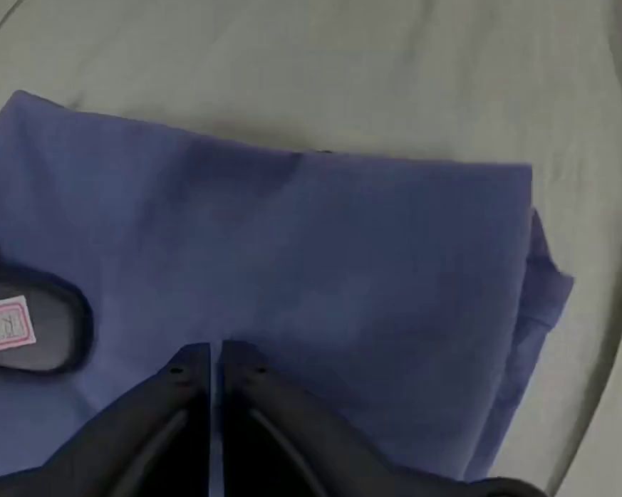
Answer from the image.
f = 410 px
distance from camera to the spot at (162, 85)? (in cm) Around 19.2 cm.
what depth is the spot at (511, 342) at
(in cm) Around 13.0 cm.
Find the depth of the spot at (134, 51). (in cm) Around 20.4 cm.
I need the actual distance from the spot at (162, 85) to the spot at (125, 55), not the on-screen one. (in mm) Around 44 mm.
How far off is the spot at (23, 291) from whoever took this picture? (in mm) Around 132 mm.
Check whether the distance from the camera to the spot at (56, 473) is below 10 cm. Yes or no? Yes.
